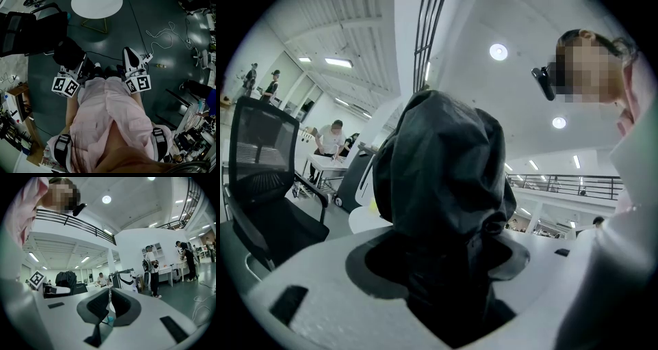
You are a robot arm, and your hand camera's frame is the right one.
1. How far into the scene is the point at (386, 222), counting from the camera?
Roughly 2.1 ft.
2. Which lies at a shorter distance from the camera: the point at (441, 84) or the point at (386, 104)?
The point at (386, 104).
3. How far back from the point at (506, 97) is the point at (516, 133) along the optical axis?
Roughly 4.9 ft.
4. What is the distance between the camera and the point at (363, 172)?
Roughly 4.3 ft.
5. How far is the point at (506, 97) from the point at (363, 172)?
Roughly 19.0 ft.
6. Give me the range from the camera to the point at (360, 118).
Roughly 14.8 ft.
